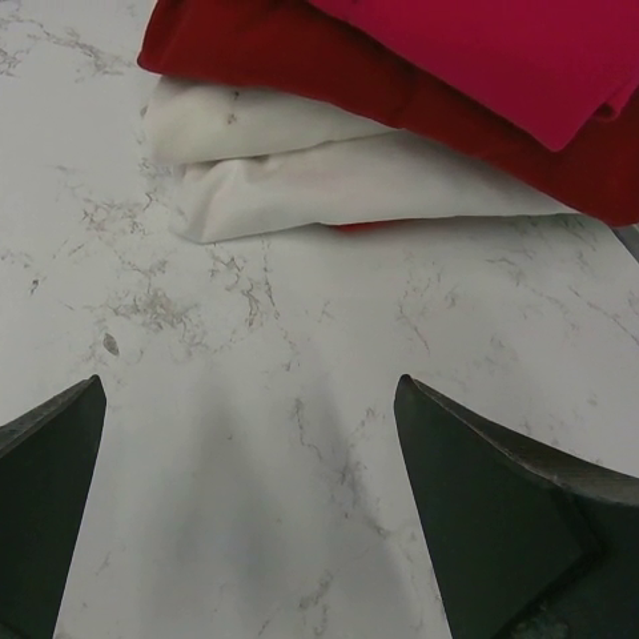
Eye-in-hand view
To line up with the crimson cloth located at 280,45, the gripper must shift right.
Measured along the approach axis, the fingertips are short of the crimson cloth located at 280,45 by 13.6 centimeters.
